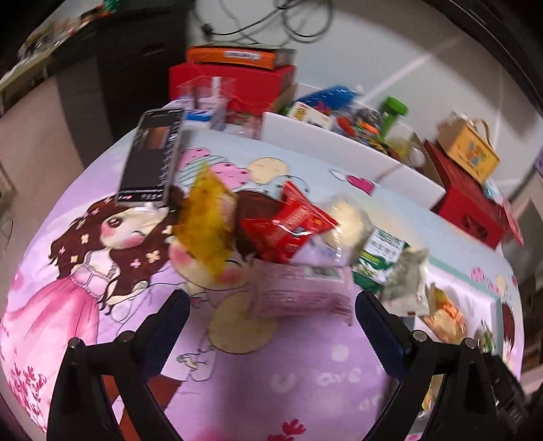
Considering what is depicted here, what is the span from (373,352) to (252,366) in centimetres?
12.7

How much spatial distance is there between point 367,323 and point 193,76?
1.914 ft

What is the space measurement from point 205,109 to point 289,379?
0.486m

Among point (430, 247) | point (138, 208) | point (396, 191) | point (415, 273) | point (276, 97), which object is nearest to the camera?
point (415, 273)

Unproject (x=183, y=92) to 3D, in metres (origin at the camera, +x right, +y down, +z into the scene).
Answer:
(-0.192, -0.284, 0.369)

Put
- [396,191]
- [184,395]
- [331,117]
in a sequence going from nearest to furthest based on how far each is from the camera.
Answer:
1. [184,395]
2. [396,191]
3. [331,117]

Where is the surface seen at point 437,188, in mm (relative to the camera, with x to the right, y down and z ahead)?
(344, -73, 333)

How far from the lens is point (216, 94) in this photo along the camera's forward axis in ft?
1.445

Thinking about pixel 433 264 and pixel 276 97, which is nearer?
pixel 433 264

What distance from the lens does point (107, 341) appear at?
0.131m

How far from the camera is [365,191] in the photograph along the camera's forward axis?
31.6 cm

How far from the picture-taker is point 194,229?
17.5 cm

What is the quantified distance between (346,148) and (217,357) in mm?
372

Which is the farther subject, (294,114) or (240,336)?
(294,114)

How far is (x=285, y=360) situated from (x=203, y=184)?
0.609 feet

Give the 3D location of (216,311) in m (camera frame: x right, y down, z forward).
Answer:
(-0.050, 0.083, 0.173)

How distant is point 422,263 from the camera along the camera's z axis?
18.8cm

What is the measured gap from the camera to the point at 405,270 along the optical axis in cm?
20.0

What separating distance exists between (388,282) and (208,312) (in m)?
0.197

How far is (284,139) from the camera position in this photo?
38.0 centimetres

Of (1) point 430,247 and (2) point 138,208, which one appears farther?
(1) point 430,247

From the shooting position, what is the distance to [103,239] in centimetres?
18.8

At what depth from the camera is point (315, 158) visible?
34.6 centimetres
